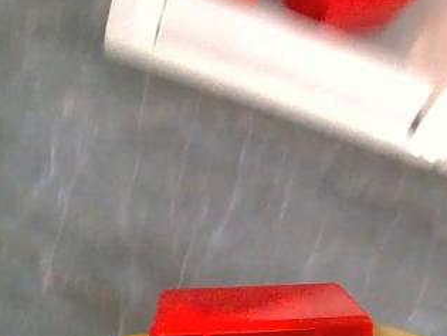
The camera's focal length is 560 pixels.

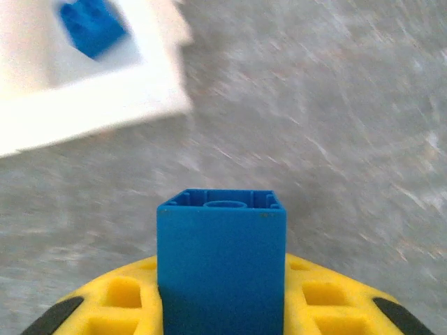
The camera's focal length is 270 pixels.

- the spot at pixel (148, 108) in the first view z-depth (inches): 8.1
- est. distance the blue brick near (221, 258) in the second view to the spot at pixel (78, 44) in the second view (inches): 6.9
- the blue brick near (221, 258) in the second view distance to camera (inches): 2.6
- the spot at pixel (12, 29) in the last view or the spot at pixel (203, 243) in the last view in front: spot at pixel (203, 243) in the last view
